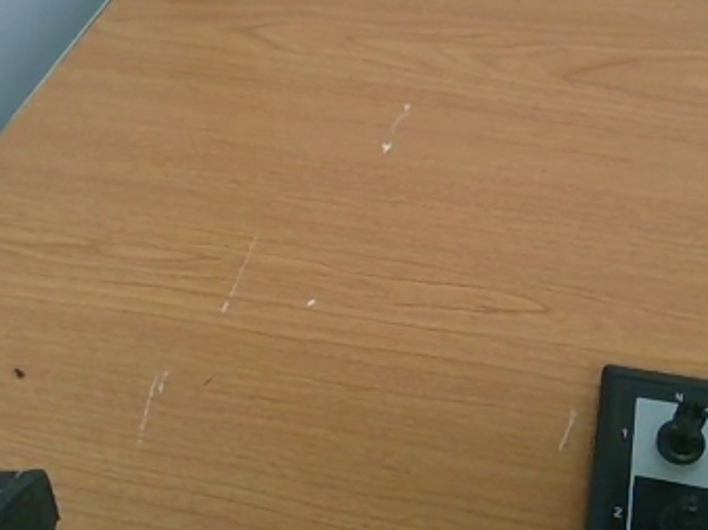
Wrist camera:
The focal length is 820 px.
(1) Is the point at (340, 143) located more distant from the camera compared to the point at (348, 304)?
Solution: yes
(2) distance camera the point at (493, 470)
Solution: roughly 32.1 centimeters
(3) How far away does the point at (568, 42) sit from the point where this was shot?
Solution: roughly 47.8 centimeters
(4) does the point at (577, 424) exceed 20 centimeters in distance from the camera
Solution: yes
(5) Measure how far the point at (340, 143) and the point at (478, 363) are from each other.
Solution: roughly 15.5 centimeters
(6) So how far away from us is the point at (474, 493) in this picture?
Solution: roughly 31.6 centimeters
